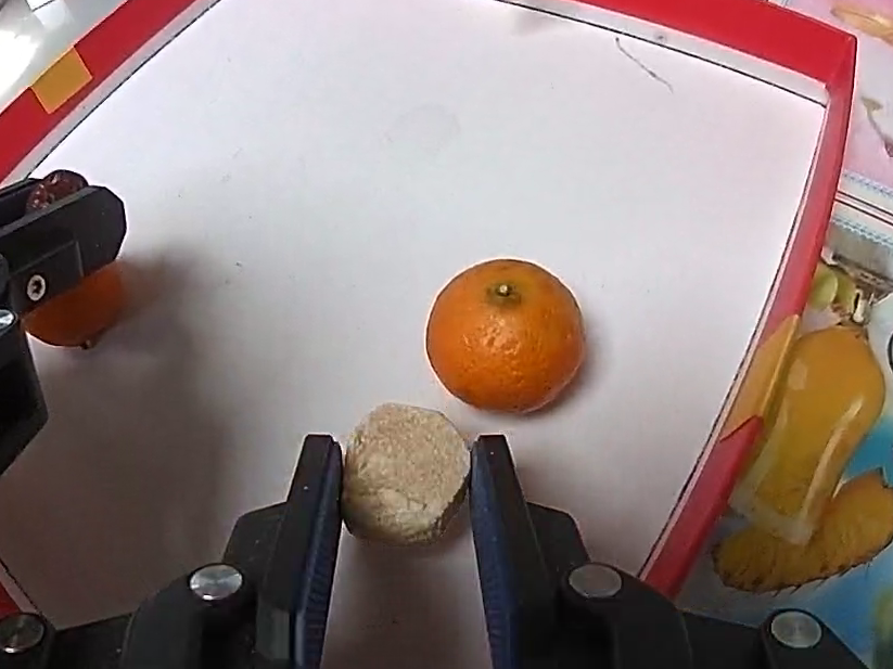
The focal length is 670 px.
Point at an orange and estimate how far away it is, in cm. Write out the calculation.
Location: (506, 335)
Edge pixels: (449, 281), (562, 394)
Size in pixels = sqrt((562 - 449)**2 + (394 - 281)**2) = 160 px
True size ~ 3.2 cm
Depth = focal length * true size / size in pixels = 670 * 3.2 / 160 = 13.4 cm
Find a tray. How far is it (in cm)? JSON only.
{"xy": [837, 113], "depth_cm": 15.5}
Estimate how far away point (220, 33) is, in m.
0.262
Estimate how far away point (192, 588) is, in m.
0.076
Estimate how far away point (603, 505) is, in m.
0.128
